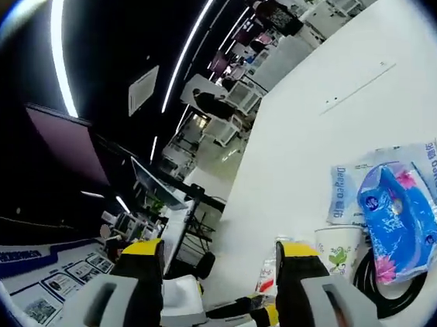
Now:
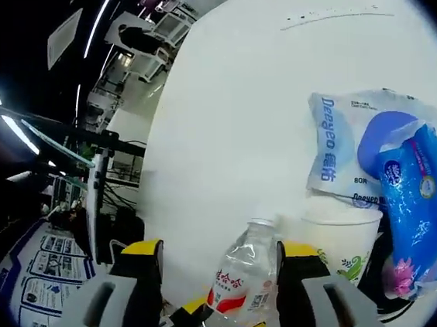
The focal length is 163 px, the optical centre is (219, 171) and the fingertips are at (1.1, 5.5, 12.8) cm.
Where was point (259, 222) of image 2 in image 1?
[283, 239]
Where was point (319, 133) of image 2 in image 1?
[333, 189]
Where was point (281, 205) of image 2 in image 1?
[307, 235]
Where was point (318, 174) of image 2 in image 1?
[331, 214]
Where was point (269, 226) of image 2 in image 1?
[287, 240]
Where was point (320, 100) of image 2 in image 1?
[336, 169]
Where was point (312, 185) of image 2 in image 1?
[328, 220]
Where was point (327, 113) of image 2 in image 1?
[339, 177]
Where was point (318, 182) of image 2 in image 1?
[332, 218]
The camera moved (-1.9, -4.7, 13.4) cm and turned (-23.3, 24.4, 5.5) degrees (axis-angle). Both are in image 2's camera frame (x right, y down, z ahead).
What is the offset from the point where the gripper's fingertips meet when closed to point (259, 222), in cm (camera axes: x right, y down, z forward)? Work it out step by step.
Match in image 1: (283, 239)
Lens distortion: too large to triangulate
Depth ≈ 14.3 cm
Right of the camera ≈ 3.8 cm
Down from the camera ≈ 4.8 cm
Offset = (right, down, depth) − fingertips = (3.8, 4.8, 14.3) − (1.1, 5.5, 12.8) = (2.7, -0.7, 1.5) cm
Would the fingertips close on that exact spot? no
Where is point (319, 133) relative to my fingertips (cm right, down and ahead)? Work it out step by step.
Match in image 1: (333, 189)
Lens distortion: too large to triangulate
Depth ≈ 13.3 cm
Right of the camera ≈ 9.7 cm
Down from the camera ≈ -3.6 cm
Offset = (right, down, depth) − fingertips = (9.7, -3.6, 13.3) − (1.1, 5.5, 12.8) = (8.6, -9.1, 0.5) cm
Would the fingertips close on that exact spot? no
